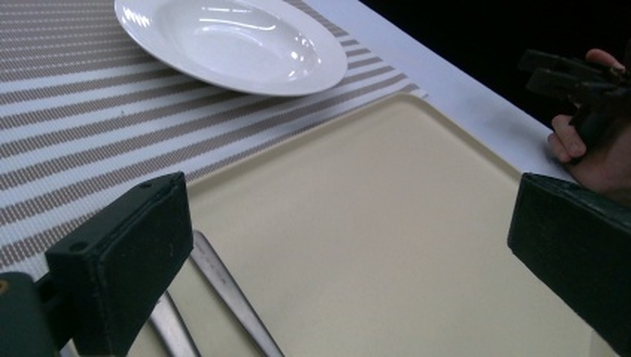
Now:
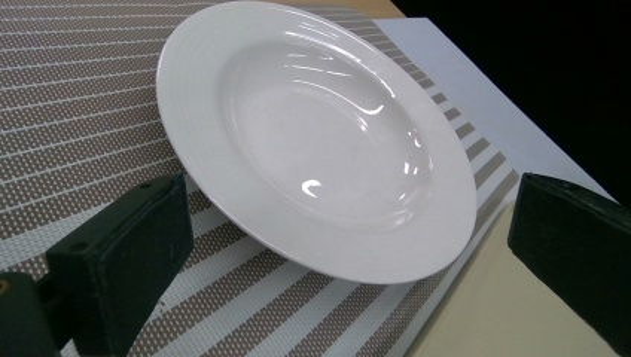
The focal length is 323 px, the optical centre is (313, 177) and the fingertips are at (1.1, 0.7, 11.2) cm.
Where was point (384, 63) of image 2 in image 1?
[274, 0]
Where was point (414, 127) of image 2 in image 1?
[299, 32]
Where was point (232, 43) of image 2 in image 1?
out of view
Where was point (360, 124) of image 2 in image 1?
[260, 41]
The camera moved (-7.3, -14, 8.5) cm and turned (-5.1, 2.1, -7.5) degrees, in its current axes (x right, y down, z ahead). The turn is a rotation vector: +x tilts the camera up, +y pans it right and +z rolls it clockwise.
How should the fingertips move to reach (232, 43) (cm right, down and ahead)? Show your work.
Match in image 1: out of view, so can't triangulate
Depth ≈ 20.2 cm
Right of the camera = (x − centre x) × depth / focal length = (232 − 313) × 20.2 / 323 = -5.1 cm
Down from the camera = (y − centre y) × depth / focal length = (43 − 177) × 20.2 / 323 = -8.4 cm
Offset = (right, down, depth) − fingertips = (-5.1, -8.4, 20.2) − (1.1, 0.7, 11.2) = (-6.2, -9.1, 9.0) cm
Would closing now pinch that exact spot? no
